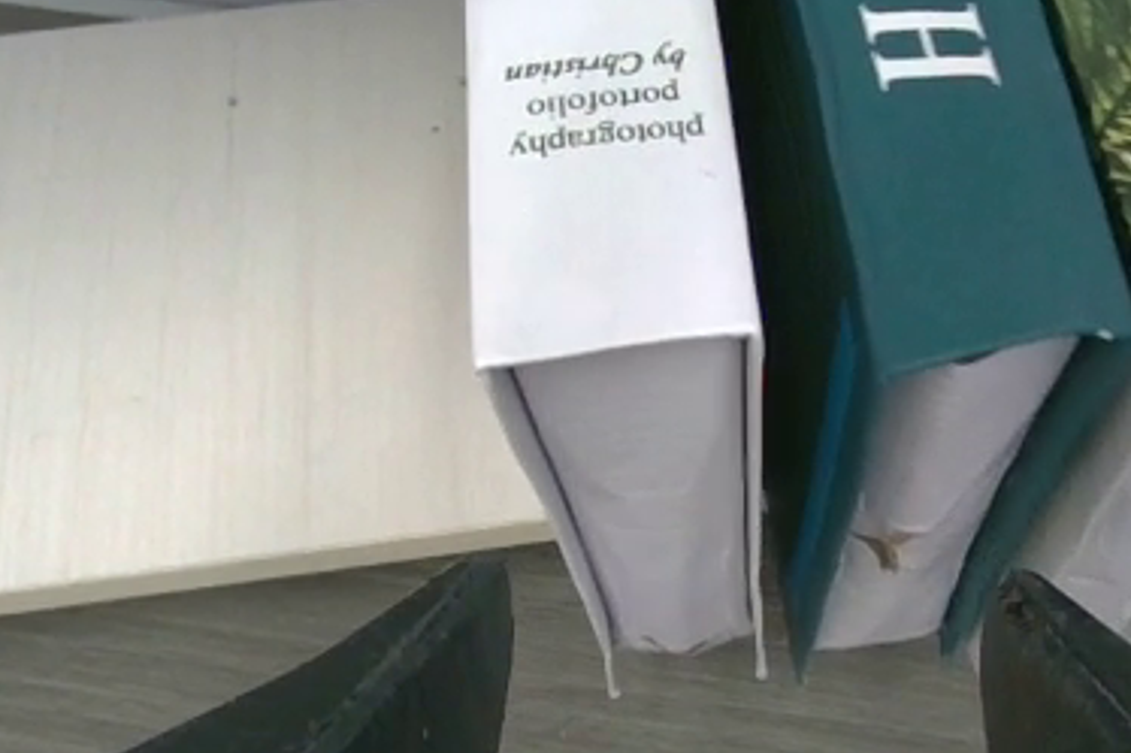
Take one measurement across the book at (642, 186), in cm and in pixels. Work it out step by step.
True size ≈ 3.9 cm
Edges: (470, 197), (739, 181)
Apparent size = √((739 - 470)² + (197 - 181)²) = 269 px
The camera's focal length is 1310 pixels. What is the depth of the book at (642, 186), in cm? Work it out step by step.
Distance = focal length · true size / apparent size = 1310 · 3.9 / 269 = 19.0 cm
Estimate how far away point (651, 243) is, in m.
0.184
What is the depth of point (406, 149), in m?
0.407
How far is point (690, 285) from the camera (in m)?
0.181
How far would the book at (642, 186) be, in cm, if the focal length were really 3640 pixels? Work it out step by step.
Distance = focal length · true size / apparent size = 3640 · 3.9 / 269 = 52.8 cm
